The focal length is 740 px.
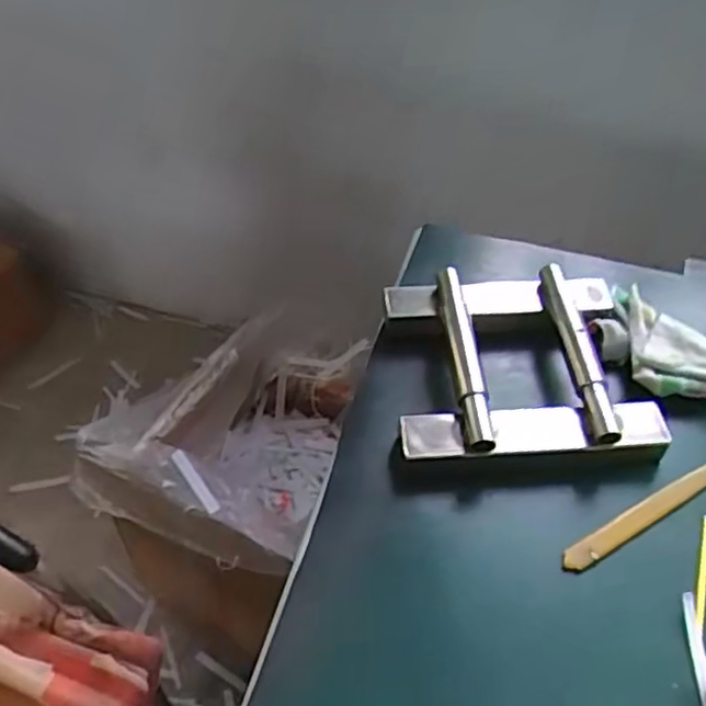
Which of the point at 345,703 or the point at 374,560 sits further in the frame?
the point at 374,560

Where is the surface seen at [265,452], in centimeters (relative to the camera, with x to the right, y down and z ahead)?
(-14.0, 16.0, 119.7)

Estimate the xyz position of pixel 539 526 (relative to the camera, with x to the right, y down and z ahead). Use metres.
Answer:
(0.132, 0.123, 0.526)

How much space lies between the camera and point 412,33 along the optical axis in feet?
3.037

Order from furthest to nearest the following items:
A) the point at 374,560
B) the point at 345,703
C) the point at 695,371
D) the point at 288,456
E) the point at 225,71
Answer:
1. the point at 288,456
2. the point at 225,71
3. the point at 695,371
4. the point at 374,560
5. the point at 345,703

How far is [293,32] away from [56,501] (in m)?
0.932

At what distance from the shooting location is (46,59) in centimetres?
111.1

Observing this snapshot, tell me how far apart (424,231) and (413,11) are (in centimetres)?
29.7

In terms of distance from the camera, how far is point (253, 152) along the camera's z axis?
4.370ft

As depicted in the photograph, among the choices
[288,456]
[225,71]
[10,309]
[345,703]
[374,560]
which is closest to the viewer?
[345,703]

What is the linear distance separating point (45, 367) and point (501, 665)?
1291mm

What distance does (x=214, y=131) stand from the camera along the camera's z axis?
4.160 ft

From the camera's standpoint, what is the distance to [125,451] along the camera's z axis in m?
0.918

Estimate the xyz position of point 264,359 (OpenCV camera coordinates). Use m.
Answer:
(-0.147, 0.010, 1.238)

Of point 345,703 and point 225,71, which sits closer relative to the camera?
point 345,703

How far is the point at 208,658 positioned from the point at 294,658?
77.7 cm

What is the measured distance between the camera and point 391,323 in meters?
0.640

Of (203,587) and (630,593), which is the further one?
(203,587)

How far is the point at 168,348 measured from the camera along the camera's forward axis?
154.2 centimetres

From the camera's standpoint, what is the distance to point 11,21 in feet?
3.406

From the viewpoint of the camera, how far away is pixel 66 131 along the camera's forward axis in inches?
51.13

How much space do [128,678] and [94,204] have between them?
1048mm

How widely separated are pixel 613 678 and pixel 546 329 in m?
0.297
